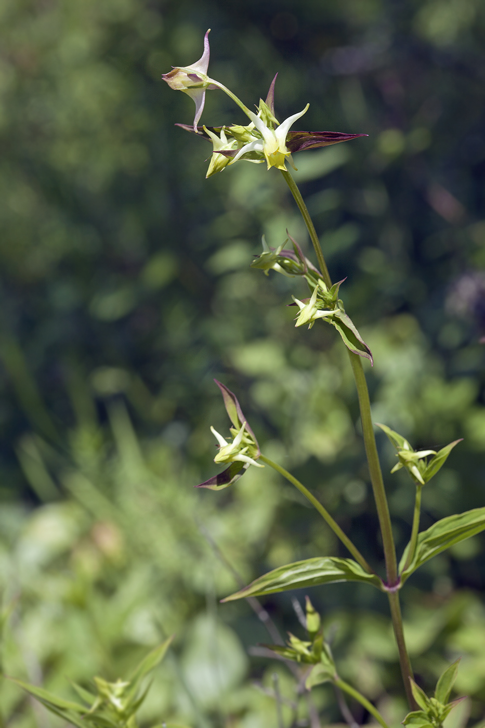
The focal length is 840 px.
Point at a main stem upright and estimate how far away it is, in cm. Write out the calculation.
Position in the image: (372, 464)
Opposite edges: (285, 169), (412, 708)
Apparent size = sqrt((412 - 285)^2 + (708 - 169)^2) = 554 px
True size: about 14.3 cm
Depth = focal length * true size / apparent size = 840 * 14.3 / 554 = 21.7 cm
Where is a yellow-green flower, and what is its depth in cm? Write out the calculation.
Position in the image: (270, 140)
Opposite edges: (230, 163), (308, 103)
Apparent size = sqrt((308 - 230)^2 + (163 - 103)^2) = 98 px
True size: about 2.3 cm
Depth = focal length * true size / apparent size = 840 * 2.3 / 98 = 19.7 cm
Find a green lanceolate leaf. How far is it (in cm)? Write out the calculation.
Position in the image: (306, 576)
Opposite edges: (222, 599), (375, 574)
Apparent size = sqrt((375 - 222)^2 + (599 - 574)^2) = 155 px
True size: about 4.1 cm
Depth = focal length * true size / apparent size = 840 * 4.1 / 155 = 22.2 cm
